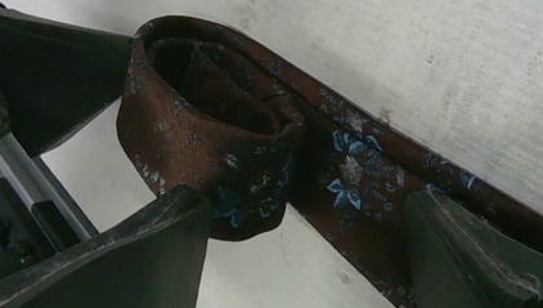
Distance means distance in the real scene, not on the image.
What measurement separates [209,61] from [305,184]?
5.3 centimetres

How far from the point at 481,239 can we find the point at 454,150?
0.166ft

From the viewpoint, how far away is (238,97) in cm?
17.9

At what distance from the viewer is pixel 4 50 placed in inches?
9.21

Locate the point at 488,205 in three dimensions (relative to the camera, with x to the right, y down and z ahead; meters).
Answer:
(0.055, 0.013, 0.139)

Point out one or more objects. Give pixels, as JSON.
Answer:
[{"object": "tie", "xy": [214, 143]}]

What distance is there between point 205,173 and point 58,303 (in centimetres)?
8.1

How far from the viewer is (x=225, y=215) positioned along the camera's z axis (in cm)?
15.8

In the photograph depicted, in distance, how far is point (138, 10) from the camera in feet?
0.866

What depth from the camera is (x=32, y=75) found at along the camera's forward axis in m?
0.235

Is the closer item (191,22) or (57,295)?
(57,295)

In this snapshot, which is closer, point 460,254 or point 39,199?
point 460,254

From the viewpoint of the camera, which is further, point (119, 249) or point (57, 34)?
point (57, 34)

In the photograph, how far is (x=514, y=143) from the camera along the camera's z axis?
0.439 ft

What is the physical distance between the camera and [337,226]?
6.85 inches

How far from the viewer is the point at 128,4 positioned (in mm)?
271

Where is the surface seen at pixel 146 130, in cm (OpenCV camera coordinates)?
(-3.6, -0.7, 16.7)

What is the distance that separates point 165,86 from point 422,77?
72 millimetres
